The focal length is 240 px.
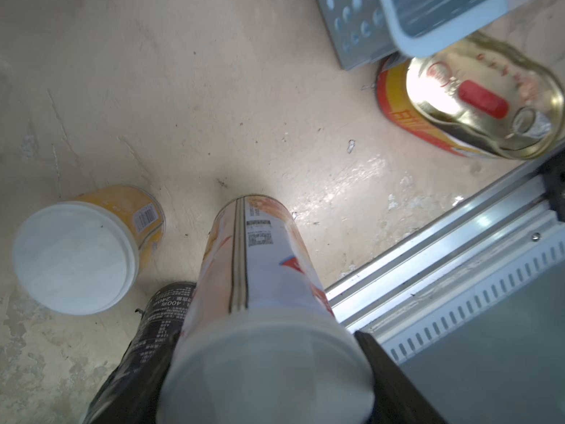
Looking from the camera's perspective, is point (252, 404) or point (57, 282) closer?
point (252, 404)

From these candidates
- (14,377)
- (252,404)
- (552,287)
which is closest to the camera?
(252,404)

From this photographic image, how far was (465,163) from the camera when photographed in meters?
0.248

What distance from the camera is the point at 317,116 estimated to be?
0.693ft

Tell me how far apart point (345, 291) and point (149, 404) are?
222mm

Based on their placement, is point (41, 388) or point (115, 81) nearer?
point (115, 81)

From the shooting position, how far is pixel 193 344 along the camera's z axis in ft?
0.213

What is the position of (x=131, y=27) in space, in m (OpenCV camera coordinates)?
(-0.112, -0.128, 0.173)

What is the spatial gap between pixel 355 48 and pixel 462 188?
0.583ft

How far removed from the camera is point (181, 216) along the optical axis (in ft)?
0.694

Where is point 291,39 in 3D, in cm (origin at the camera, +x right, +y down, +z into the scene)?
(0.7, -13.0, 19.3)

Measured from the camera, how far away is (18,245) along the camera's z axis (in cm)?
12.8

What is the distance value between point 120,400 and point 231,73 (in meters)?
0.198

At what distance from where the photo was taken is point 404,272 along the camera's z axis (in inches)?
10.47

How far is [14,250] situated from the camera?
12.9 cm

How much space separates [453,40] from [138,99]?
0.211m

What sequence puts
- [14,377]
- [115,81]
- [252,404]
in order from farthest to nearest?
[14,377] > [115,81] > [252,404]

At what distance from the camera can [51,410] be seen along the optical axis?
0.235 m

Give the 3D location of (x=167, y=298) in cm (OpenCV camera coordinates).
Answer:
(-9.7, 6.8, 20.2)

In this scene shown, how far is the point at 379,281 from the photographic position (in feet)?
0.864

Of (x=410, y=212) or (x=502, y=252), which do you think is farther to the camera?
(x=502, y=252)

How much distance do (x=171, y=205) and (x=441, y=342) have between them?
32.7cm

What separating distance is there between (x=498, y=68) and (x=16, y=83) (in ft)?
1.180
